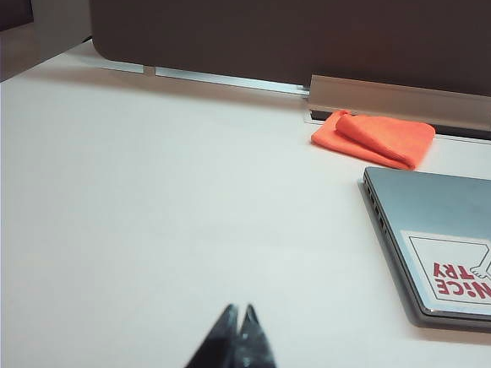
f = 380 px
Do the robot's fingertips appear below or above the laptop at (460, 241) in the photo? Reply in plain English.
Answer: The robot's fingertips appear below the laptop at (460, 241) in the photo.
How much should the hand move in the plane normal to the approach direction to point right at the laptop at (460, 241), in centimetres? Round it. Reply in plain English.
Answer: To center the laptop at (460, 241) on the tool axis, the gripper moves 19 cm to the right and 17 cm down.
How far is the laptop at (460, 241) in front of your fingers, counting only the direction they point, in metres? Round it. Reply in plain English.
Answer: The along-axis distance from the fingertips to the laptop at (460, 241) works out to 0.23 m.
